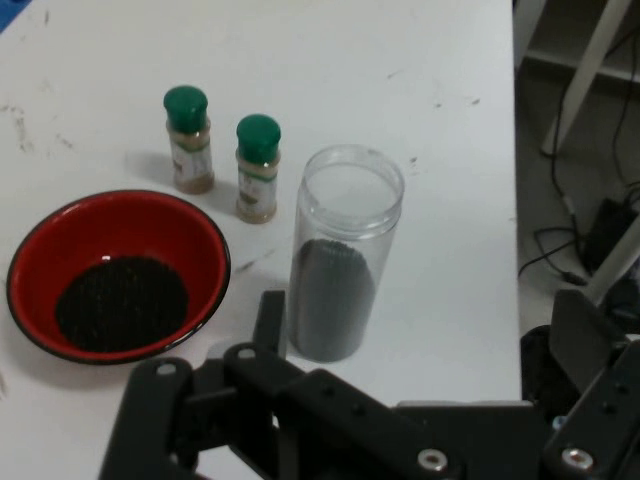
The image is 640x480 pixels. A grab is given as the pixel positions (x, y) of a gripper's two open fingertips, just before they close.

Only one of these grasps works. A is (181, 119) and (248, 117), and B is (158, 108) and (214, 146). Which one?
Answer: B

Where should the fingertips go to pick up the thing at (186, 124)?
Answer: [[153, 128], [222, 124]]

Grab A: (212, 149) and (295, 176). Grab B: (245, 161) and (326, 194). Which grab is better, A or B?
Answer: A

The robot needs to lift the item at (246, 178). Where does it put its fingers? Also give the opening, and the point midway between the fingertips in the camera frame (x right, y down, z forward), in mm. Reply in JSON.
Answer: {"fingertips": [[224, 154], [292, 156]], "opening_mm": 58, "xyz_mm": [-53, -72, 515]}

